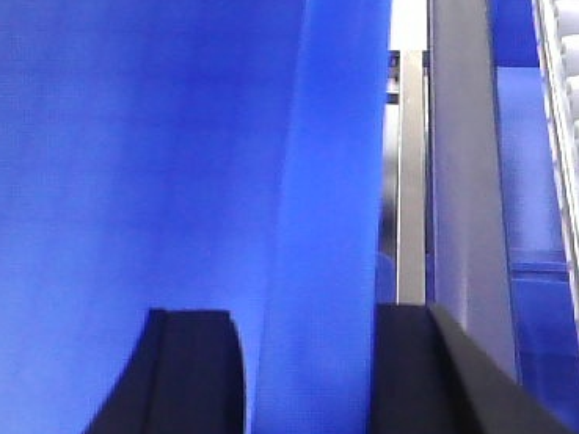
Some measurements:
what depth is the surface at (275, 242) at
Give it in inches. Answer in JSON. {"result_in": 4.3}
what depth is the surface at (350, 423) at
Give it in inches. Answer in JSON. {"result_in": 3.7}
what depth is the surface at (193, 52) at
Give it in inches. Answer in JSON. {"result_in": 12.4}
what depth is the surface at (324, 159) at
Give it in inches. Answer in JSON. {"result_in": 4.6}
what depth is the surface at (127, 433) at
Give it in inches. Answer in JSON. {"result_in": 3.4}
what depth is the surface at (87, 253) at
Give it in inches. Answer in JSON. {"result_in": 11.2}
